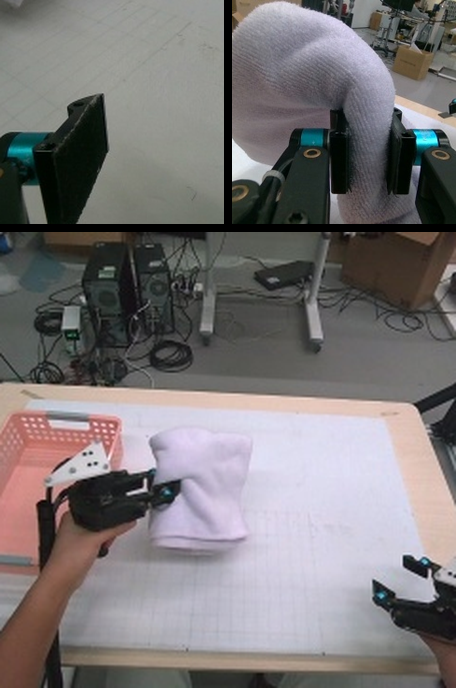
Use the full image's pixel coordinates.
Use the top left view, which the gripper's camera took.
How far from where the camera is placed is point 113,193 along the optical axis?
15.3cm

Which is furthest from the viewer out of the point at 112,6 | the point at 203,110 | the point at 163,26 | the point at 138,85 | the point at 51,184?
the point at 112,6

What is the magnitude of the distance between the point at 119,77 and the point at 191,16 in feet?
0.34

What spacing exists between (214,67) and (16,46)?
18.0 cm

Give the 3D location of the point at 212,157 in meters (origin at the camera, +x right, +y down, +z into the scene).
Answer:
(0.059, 0.027, 0.152)

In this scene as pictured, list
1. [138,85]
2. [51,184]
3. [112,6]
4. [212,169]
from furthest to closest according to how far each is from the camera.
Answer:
[112,6]
[138,85]
[212,169]
[51,184]

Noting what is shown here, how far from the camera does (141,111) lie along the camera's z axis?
18.6 centimetres

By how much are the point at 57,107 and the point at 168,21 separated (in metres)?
0.13

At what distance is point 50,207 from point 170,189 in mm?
91

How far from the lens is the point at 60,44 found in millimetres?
258

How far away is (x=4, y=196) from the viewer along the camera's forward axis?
0.06m

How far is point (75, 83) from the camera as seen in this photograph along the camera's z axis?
21.8 centimetres

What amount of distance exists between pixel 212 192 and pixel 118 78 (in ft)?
0.36

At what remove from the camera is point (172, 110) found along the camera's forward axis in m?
0.18

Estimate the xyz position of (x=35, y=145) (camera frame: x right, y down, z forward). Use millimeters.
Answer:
(-18, 8, 73)

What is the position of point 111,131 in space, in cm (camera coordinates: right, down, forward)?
(0.0, 1.2, 18.1)

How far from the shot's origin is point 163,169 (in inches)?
6.09

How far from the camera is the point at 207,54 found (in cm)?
21.0

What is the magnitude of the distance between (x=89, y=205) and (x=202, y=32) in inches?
6.74

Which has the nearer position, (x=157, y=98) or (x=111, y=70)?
(x=157, y=98)

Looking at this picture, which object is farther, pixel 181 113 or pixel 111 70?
pixel 111 70

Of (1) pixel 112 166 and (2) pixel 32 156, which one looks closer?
(2) pixel 32 156

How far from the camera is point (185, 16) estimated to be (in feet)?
0.82
